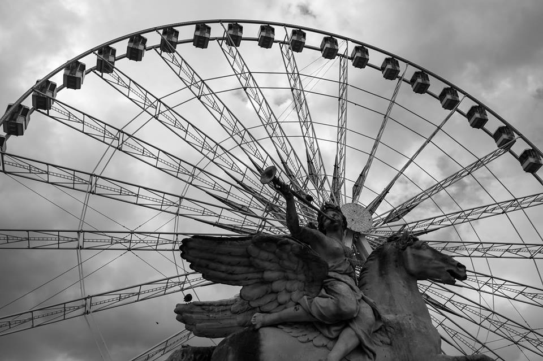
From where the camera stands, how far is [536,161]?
19.6 metres

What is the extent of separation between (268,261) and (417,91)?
17444mm

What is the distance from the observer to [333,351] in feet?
15.9

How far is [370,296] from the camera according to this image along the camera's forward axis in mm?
5629

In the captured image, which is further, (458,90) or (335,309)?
(458,90)

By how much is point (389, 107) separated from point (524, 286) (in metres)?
8.86

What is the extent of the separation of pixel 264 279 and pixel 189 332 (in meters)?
10.2

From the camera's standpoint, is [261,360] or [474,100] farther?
[474,100]

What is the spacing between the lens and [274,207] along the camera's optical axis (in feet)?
50.7

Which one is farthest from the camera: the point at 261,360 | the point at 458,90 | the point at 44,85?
the point at 458,90

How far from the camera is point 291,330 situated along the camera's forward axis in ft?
16.8

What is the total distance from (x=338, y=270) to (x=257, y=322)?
46.5 inches

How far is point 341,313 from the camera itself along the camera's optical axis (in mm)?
4957

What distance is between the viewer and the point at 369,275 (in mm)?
5828

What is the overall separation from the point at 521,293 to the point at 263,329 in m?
15.7

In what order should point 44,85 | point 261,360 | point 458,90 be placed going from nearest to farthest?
point 261,360, point 44,85, point 458,90

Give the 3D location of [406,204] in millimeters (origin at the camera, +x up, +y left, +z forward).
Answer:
(-908, -5158, 17703)

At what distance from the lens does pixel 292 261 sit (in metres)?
5.38

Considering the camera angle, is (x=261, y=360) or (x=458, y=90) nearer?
(x=261, y=360)

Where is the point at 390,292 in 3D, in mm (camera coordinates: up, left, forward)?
(-1337, -1421, 5527)

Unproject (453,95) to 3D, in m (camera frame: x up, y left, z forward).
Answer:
(3.80, -8.12, 20.61)

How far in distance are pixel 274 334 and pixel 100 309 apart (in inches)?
412

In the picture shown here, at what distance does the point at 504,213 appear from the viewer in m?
18.0
